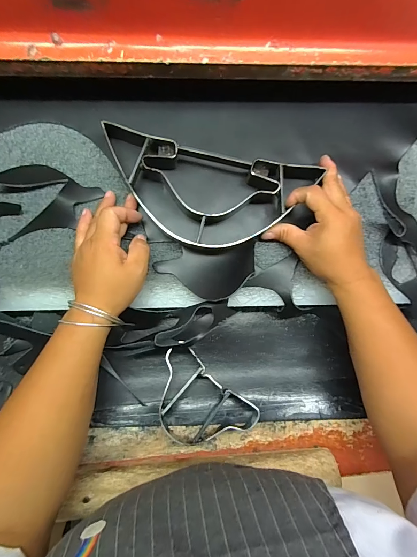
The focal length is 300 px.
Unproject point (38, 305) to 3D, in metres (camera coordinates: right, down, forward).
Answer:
(-0.205, 0.032, 0.363)

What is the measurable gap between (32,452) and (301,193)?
0.37 meters

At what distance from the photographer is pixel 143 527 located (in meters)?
0.20

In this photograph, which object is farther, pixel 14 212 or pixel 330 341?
pixel 330 341

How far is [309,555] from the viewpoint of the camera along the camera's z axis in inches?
7.12

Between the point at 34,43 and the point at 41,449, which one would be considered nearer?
the point at 41,449

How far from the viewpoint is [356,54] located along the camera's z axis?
34.4 centimetres

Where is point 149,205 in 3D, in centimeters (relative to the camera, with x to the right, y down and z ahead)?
(-7.5, -9.3, 38.5)

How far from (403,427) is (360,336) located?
0.10 metres

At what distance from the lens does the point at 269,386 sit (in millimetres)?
399

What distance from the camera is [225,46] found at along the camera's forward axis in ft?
1.09

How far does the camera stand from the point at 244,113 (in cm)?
42.8

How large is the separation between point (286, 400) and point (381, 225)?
0.866 ft

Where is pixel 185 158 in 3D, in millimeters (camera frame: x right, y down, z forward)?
(-30, -155, 391)

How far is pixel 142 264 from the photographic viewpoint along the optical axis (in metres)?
0.33

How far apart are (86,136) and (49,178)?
0.07 meters

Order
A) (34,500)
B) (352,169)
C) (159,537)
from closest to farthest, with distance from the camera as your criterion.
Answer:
(159,537), (34,500), (352,169)

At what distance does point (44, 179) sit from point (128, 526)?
366mm

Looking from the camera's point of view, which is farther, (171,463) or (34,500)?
(171,463)

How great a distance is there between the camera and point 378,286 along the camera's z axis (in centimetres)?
34.1

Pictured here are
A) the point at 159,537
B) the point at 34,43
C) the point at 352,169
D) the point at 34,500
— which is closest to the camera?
the point at 159,537

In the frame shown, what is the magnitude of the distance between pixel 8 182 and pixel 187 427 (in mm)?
369

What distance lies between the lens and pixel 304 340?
41.9cm
